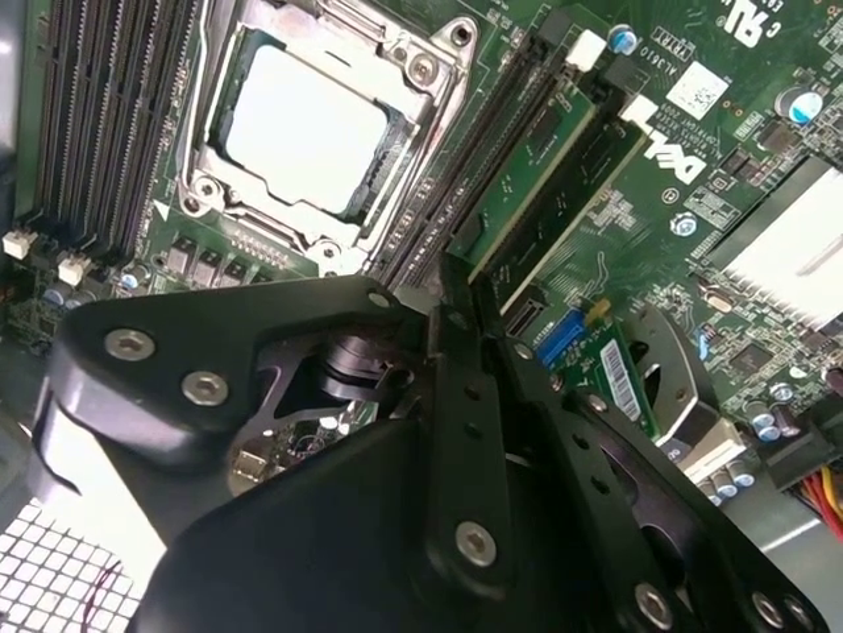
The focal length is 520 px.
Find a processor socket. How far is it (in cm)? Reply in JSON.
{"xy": [332, 104], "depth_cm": 15.6}
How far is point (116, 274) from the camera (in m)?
0.205
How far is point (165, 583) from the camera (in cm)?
5.3
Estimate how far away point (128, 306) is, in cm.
8.0
